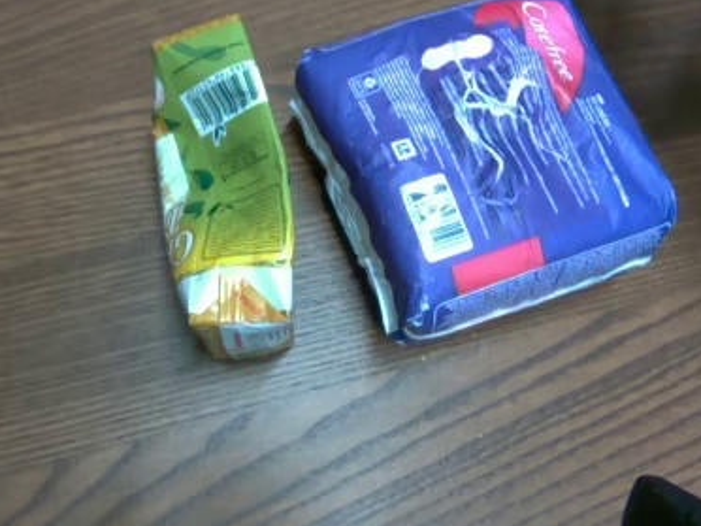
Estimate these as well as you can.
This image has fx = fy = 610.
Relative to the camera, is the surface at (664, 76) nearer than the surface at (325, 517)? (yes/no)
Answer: no
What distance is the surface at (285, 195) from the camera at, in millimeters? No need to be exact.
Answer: approximately 231 millimeters
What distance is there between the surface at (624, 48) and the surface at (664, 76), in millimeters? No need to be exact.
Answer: approximately 26 millimeters
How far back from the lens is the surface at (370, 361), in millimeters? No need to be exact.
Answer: approximately 275 millimeters
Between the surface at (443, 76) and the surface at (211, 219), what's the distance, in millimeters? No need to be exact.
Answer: approximately 110 millimeters
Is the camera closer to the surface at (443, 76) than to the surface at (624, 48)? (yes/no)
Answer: yes
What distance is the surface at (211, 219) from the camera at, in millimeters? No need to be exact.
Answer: approximately 233 millimeters
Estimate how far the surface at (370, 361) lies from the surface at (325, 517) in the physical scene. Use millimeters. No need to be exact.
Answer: approximately 70 millimeters
